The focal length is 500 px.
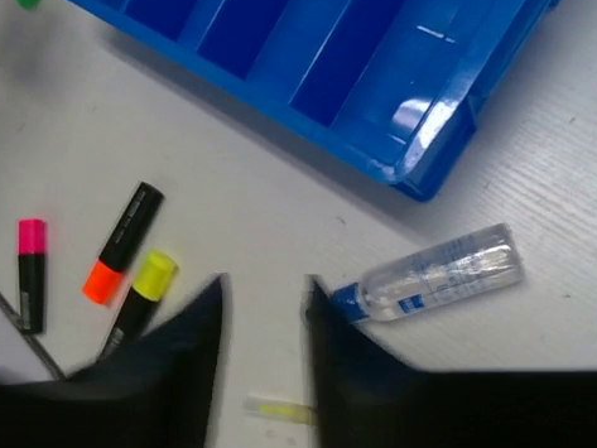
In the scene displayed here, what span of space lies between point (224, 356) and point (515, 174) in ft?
0.75

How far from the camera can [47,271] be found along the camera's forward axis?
447 mm

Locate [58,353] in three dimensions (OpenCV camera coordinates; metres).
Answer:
(-0.212, 0.115, 0.429)

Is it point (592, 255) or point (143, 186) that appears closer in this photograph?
point (592, 255)

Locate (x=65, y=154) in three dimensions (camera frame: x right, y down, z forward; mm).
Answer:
(-218, -65, 455)

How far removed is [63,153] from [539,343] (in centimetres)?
41.9

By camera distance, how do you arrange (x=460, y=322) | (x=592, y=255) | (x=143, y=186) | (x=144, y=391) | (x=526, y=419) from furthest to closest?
(x=143, y=186) → (x=460, y=322) → (x=592, y=255) → (x=144, y=391) → (x=526, y=419)

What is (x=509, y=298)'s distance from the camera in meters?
0.28

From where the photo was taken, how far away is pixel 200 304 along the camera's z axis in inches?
4.68

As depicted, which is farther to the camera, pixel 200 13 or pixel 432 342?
pixel 200 13

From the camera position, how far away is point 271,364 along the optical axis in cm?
33.9

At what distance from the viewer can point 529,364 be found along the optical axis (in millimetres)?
272

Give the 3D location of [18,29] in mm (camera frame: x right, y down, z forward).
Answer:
(-294, -204, 510)

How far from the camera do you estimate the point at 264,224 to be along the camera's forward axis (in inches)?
13.98

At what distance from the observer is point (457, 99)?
0.22m

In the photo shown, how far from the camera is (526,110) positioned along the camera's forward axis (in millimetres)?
289

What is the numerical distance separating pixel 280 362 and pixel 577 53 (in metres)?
0.26

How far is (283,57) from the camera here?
0.36 metres

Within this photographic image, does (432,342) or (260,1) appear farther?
(260,1)

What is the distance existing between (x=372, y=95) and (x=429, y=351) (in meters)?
0.17

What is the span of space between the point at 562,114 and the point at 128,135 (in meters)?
0.33

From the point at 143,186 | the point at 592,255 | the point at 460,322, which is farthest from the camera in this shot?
the point at 143,186

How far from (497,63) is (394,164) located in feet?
0.22
